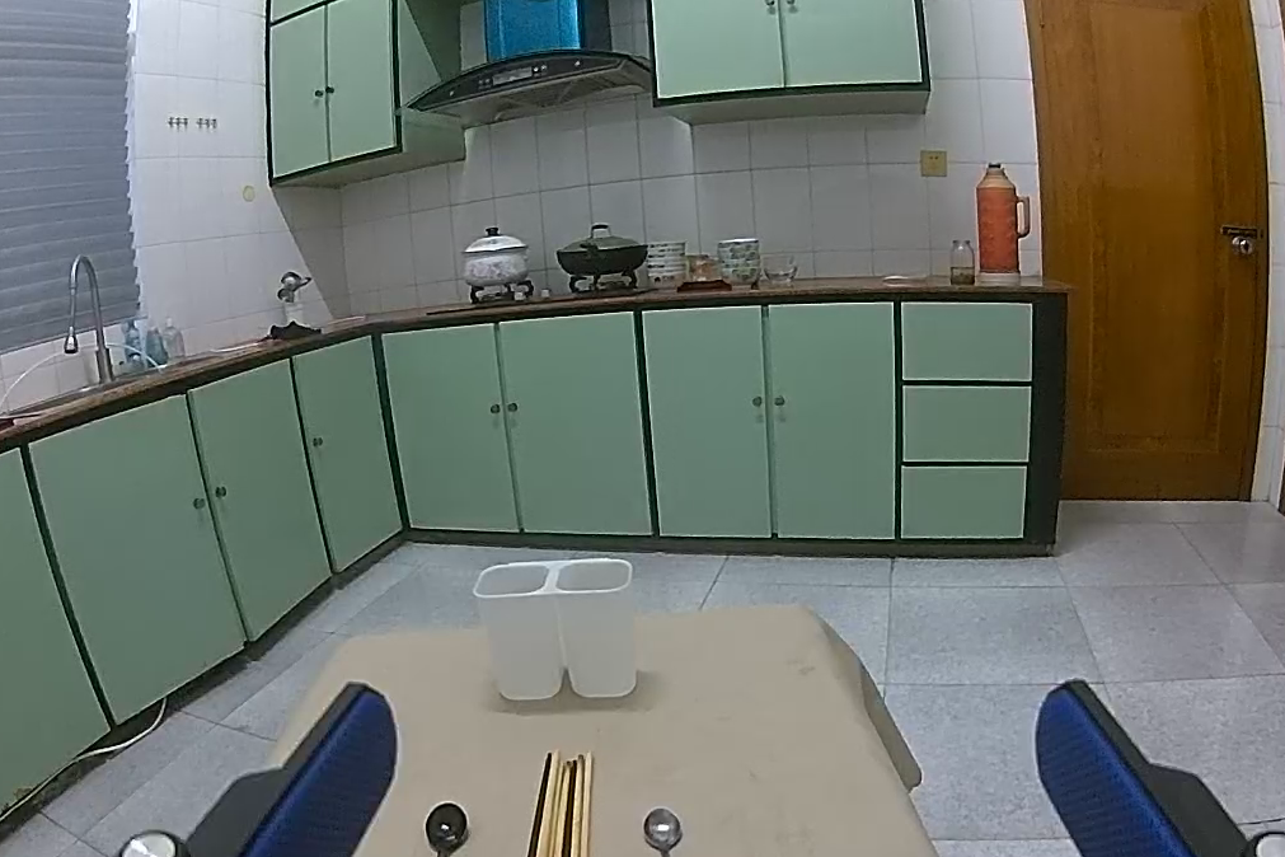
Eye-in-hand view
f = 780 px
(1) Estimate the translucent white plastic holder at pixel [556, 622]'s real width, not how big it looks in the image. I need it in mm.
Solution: 141
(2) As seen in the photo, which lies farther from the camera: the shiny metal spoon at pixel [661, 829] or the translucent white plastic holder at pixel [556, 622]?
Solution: translucent white plastic holder
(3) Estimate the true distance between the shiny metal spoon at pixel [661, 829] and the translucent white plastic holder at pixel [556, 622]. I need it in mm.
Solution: 241
